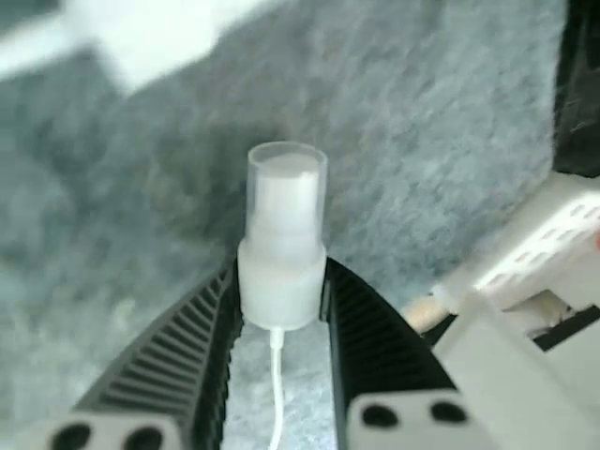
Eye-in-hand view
What's the depth to the spot at pixel (74, 289)?
1) 16.2 cm
2) 39.3 cm
3) 25.2 cm
4) 10.4 cm
Answer:
4)
What depth would a depth sensor at the camera report for the spot at pixel (459, 153)?
1) 12.3 cm
2) 7.4 cm
3) 4.4 cm
Answer:
1)
Estimate how far from the lens the spot at pixel (425, 74) is.
1) 10.4 cm
2) 6.4 cm
Answer:
1)
How far away does the spot at pixel (225, 202) sit from the point where this was shot?
1) 7.4 cm
2) 10.5 cm
Answer:
2)
From where the camera sits, does the spot at pixel (484, 294) lie nearer than the spot at pixel (75, 224)?
1) Yes
2) No
Answer:
2)
Depth reading at the spot at pixel (390, 381)?
1) 13.5 cm
2) 8.5 cm
Answer:
2)
